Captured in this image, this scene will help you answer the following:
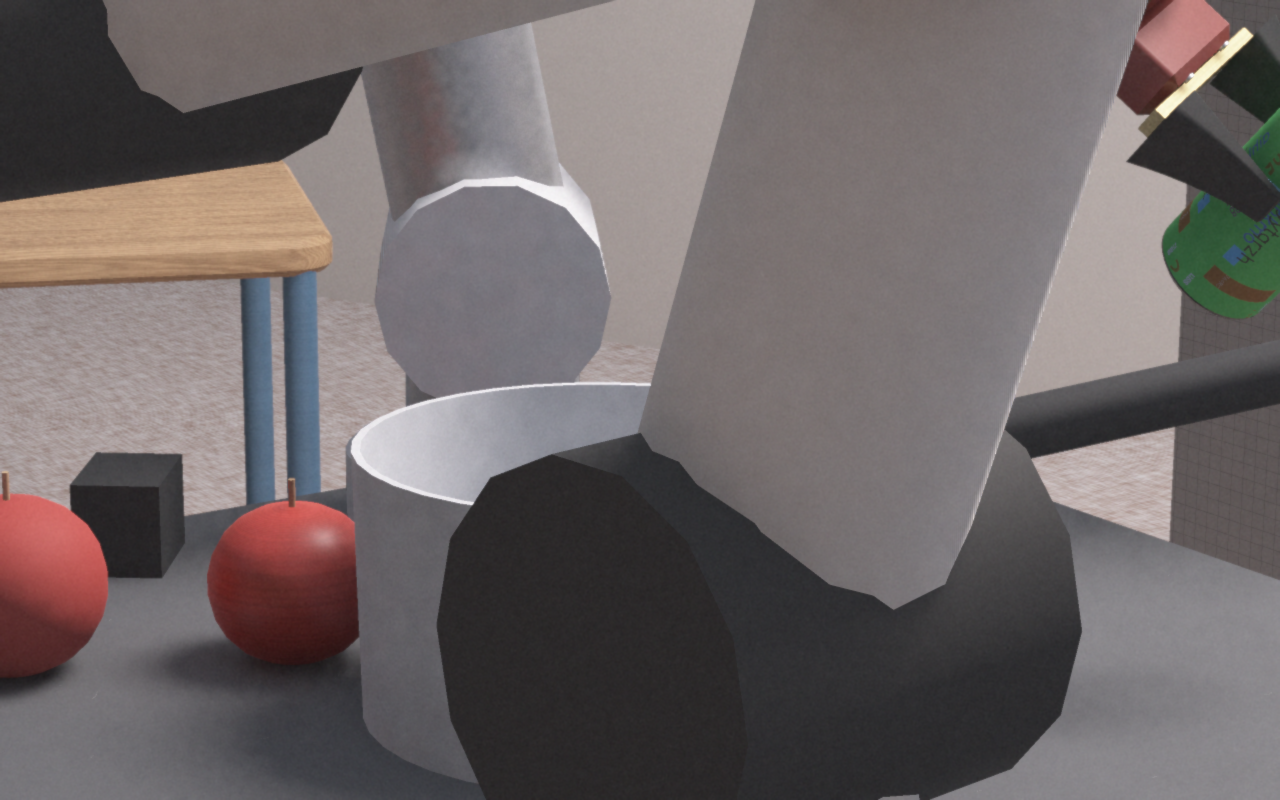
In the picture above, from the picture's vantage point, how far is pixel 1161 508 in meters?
3.475

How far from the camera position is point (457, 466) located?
3.768 ft

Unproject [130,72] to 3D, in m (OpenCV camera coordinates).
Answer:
(-0.115, -0.074, 0.716)

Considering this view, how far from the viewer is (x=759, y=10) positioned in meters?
0.650

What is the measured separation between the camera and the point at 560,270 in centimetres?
125.3

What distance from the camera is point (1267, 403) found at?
110.6cm

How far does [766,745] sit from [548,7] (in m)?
0.162

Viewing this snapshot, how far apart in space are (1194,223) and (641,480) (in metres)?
0.704

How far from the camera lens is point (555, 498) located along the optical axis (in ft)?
2.248

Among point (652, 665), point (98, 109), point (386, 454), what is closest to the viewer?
point (652, 665)

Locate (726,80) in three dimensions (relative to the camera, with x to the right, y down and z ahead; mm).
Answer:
(110, -405, 4037)

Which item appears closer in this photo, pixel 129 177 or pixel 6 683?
pixel 129 177

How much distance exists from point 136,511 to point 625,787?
1.931 feet

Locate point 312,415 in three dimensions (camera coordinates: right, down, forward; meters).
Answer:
(-0.269, 0.013, 2.618)

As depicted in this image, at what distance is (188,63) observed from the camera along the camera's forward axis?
2.327 feet

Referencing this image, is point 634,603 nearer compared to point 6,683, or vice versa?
point 634,603

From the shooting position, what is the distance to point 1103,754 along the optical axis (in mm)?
1065

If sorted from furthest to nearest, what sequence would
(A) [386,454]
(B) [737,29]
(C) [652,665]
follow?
(B) [737,29] → (A) [386,454] → (C) [652,665]

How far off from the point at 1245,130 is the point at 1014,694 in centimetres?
166.7

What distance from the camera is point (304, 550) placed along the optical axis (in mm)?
1121

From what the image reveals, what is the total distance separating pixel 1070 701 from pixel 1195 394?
116 mm

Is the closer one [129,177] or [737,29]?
[129,177]

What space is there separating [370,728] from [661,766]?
0.417 m
